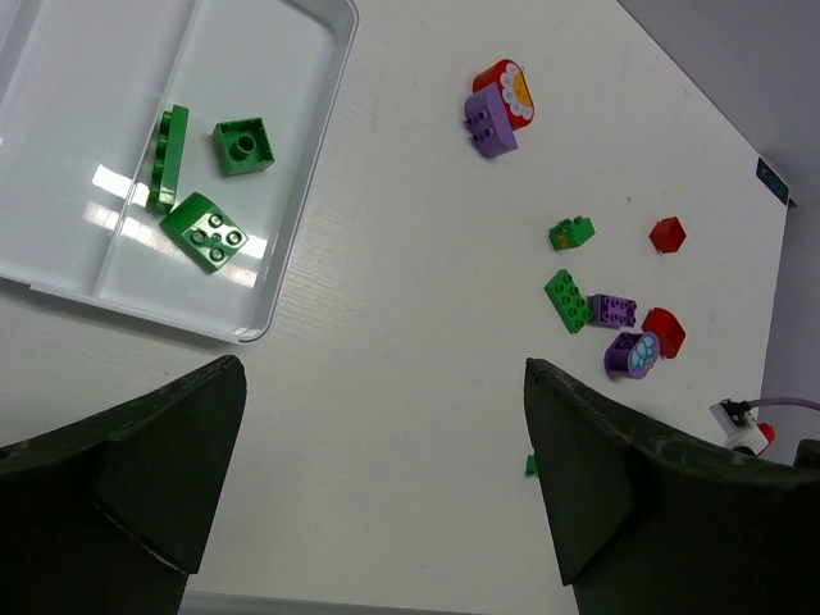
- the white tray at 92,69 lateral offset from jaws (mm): 193 to the left
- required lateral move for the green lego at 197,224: left
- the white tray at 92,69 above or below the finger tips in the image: above
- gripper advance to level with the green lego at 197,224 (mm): 174
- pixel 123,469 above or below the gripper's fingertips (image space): below
